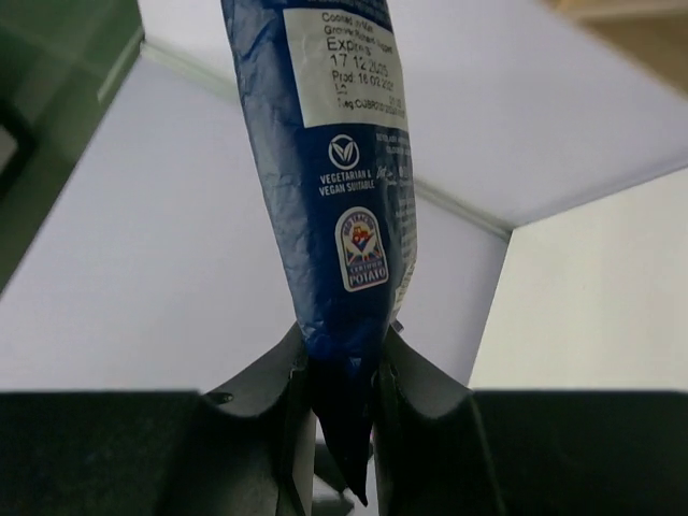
Prompt: Which object, pixel 63,46 or pixel 568,146, has more distance to the camera?
Response: Pixel 63,46

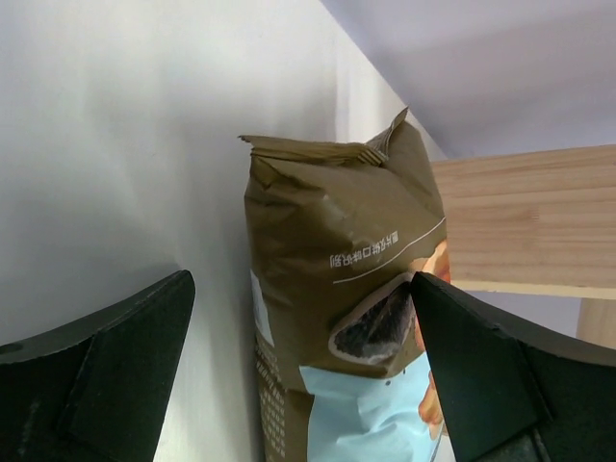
Prompt: Which object, pixel 255,423 or pixel 277,277, has more distance to the camera?
Response: Pixel 255,423

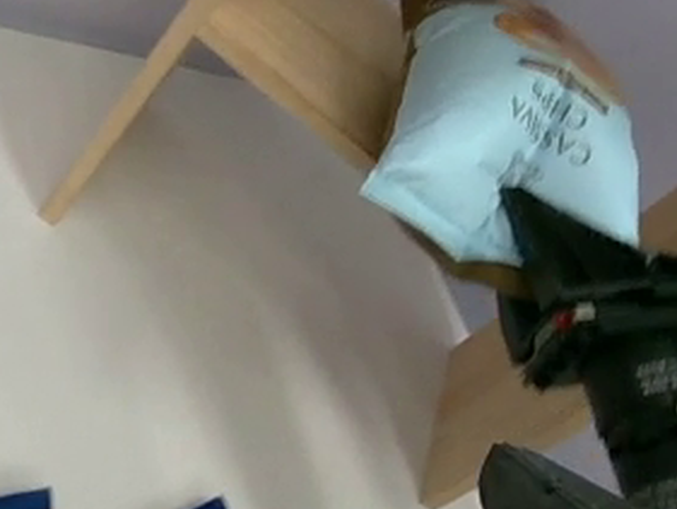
Prompt: Which object, pixel 524,126 or pixel 25,297, has more distance to the camera?
Response: Pixel 25,297

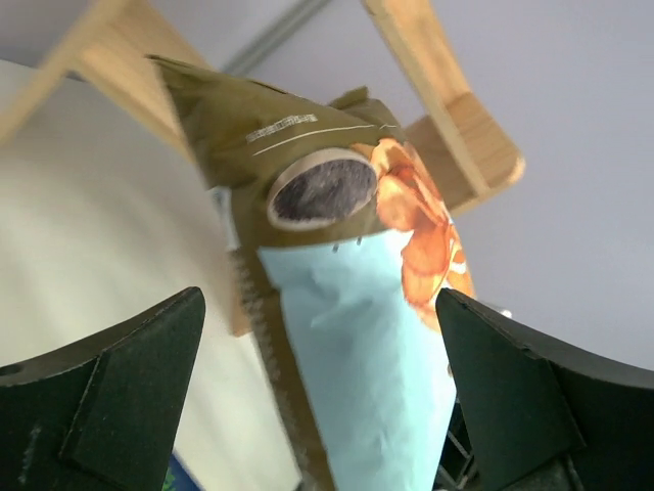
Prompt: Which object, pixel 182,53 or pixel 602,418, has more distance to the camera?
Response: Pixel 182,53

